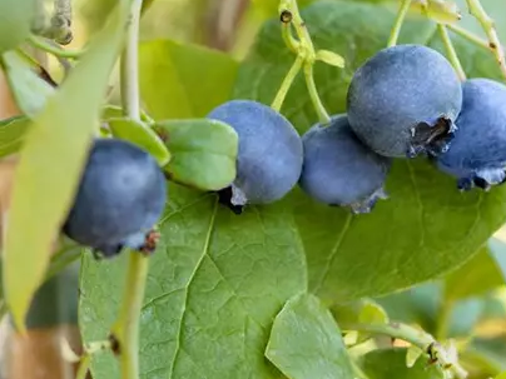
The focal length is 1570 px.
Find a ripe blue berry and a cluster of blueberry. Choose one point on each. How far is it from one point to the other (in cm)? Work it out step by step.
Ripe blue berry: pixel (485, 135), depth: about 21.8 cm
Cluster of blueberry: pixel (353, 150), depth: about 21.9 cm
Gap across the image: about 1.8 cm
Depth gap = 21.9 - 21.8 = 0.1 cm
Distance = sqrt(gap across the image^2 + depth gap^2) = sqrt(1.8^2 + 0.1^2) = 1.8 cm
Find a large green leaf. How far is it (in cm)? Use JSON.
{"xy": [411, 185], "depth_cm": 24.3}
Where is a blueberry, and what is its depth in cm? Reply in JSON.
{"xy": [117, 198], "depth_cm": 17.5}
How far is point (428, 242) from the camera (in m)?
0.243
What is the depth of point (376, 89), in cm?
21.2
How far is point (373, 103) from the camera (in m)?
0.212
